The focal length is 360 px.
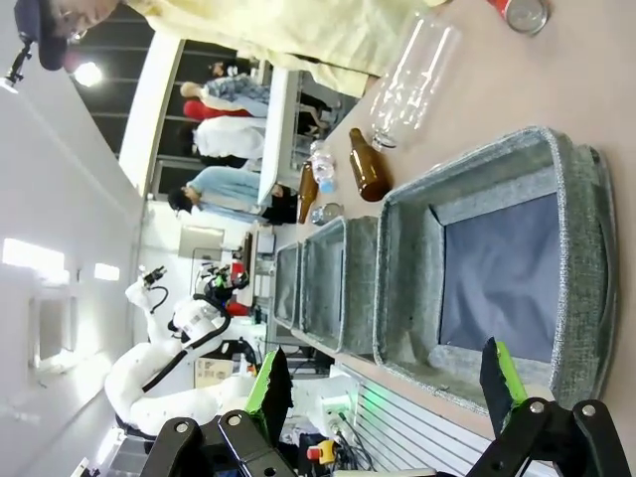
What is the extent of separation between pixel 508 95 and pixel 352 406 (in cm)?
87.3

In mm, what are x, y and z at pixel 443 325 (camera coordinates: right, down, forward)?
(165, 95, 430)

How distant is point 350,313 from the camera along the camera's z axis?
0.53 meters

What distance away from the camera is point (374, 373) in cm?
60.9

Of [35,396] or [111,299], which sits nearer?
[35,396]

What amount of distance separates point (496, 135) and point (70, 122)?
3.57 metres

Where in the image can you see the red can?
(522, 13)

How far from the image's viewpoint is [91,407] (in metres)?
3.37

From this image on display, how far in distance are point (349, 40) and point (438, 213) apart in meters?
0.42

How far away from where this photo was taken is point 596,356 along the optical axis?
0.20m

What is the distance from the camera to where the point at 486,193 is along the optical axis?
1.212ft

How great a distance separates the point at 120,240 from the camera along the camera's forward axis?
4.91 m

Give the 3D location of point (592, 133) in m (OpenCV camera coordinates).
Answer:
(0.239, -0.099, 0.232)

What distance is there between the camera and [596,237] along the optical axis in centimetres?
20.3

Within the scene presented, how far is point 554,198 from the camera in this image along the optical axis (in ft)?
0.91

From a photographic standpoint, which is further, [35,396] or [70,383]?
[70,383]

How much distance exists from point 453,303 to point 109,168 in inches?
187.34

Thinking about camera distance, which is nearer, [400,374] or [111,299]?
[400,374]
